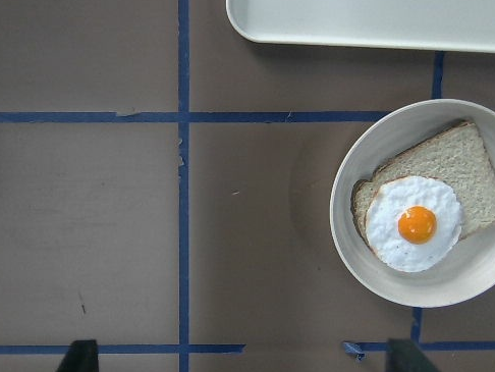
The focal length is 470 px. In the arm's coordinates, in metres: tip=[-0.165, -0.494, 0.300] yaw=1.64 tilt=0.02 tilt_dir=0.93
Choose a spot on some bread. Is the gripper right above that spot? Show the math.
Bread: pixel (453, 157)
Where the gripper would land: (211, 201)
Offset right in the image ≈ 0.227 m
Offset up in the image ≈ 0.039 m
Image right, in the arm's axes = (cos(yaw), sin(yaw)) = (cos(1.64), sin(1.64)) = (-0.069, 0.998)
Image up, in the arm's axes = (-sin(yaw), cos(yaw)) = (-0.998, -0.069)
Move = offset right * image right + offset up * image up = 0.227 * (-0.069, 0.998) + 0.039 * (-0.998, -0.069) = (-0.055, 0.224) m
Target = tip + move = (-0.165, -0.494) + (-0.055, 0.224) = (-0.220, -0.270) m
Length of the move = sqrt((-0.055)^2 + 0.224^2) = 0.231 m
Lined up (within 0.02 m)? 0.231 >= 0.02, so no
